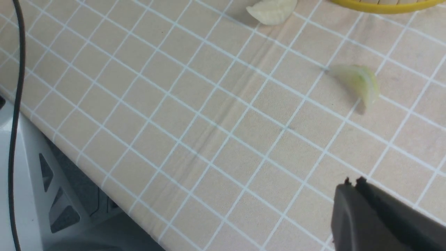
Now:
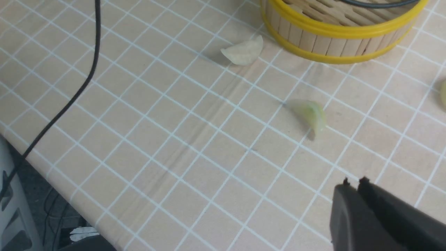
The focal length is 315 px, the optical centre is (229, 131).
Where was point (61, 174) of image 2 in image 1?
[90, 160]
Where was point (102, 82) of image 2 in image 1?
[120, 56]
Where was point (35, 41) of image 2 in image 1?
[47, 14]
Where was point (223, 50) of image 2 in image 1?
[249, 8]
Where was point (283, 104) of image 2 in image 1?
[324, 71]
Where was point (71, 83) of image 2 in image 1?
[89, 60]
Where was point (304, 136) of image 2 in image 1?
[351, 110]
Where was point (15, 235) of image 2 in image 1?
[63, 210]
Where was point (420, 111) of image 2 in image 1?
out of view
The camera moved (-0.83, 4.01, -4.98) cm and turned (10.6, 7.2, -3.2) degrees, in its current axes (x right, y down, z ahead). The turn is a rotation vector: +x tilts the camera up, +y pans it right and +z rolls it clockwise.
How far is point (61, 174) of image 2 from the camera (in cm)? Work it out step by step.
Same point in image 1: (90, 160)
Lens distortion: small
Without the rotation = (90, 160) rotated by (-10.6, -7.2, 3.2) degrees = (30, 215)
Parallax in y = 215 − 174 = 41 px
Pixels from centre = 215 − 131 = 84 px
Depth = (focal length × move down − pixels from centre × move ahead) / parallax = (315 × 4.01 − 84 × (-4.98)) / 41 = (1263.15 − (-418.32)) / 41 = 1681.47 / 41 = 41.0 cm
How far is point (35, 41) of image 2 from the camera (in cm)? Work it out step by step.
Same point in image 1: (47, 14)
Lens distortion: small
Without the rotation = (47, 14) rotated by (-10.6, -7.2, 3.2) degrees = (8, 59)
Parallax in x = 8 − 35 = -27 px
Pixels from centre = 8 − 229 = -221 px
Depth = (focal length × move right − pixels from centre × move ahead) / parallax = (315 × (-0.83) − (-221) × (-4.98)) / (-27) = (-261.45 − 1100.58) / (-27) = -1362.03 / (-27) = 50.4 cm
